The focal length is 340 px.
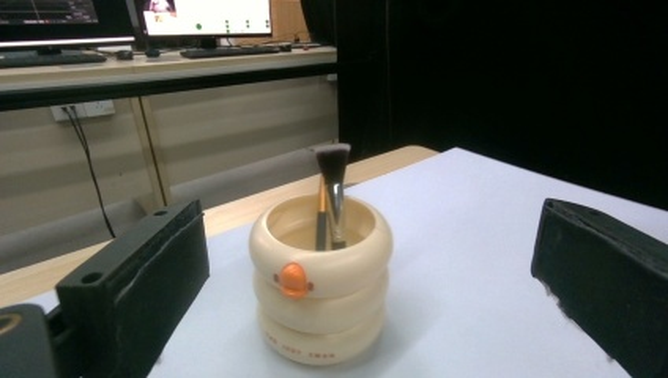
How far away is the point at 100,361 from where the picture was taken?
0.057 meters

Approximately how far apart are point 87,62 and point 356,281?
1.489 meters

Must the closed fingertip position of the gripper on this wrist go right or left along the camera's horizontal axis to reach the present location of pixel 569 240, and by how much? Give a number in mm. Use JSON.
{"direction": "right", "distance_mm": 45}

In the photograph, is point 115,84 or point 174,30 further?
point 174,30

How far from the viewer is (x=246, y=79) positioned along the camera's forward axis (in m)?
1.089

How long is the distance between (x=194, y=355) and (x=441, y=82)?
4.160ft

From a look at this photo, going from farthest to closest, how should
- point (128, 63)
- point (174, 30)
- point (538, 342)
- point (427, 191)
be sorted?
point (174, 30) → point (128, 63) → point (427, 191) → point (538, 342)

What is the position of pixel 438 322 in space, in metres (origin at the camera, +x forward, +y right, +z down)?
(0.286, 0.087, 0.111)

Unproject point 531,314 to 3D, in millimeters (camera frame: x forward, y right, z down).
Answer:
(293, 170, 108)

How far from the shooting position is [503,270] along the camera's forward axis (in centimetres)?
34.6

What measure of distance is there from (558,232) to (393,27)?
1483 millimetres

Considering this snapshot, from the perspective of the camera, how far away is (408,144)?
1542 millimetres

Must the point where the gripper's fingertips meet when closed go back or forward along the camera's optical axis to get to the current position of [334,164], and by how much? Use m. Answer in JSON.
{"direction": "forward", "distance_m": 0.146}

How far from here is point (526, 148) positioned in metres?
1.098

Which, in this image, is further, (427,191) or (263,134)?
(263,134)

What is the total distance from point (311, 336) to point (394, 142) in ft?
4.745

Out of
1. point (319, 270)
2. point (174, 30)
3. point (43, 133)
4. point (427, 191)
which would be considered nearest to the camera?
point (319, 270)

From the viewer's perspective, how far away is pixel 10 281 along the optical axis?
1.158ft

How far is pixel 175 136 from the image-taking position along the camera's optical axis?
54.82 inches

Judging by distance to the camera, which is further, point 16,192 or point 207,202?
point 207,202

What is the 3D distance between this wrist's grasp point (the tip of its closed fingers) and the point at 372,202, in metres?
0.358

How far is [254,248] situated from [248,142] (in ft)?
4.810

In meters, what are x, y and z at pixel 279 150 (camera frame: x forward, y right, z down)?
(1.763, -0.285, -0.201)

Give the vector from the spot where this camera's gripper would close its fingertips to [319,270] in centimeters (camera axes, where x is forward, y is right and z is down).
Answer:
(9.1, -1.9, 4.1)

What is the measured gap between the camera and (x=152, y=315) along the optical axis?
6.8 cm

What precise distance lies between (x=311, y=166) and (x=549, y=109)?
4.641ft

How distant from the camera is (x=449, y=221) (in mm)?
427
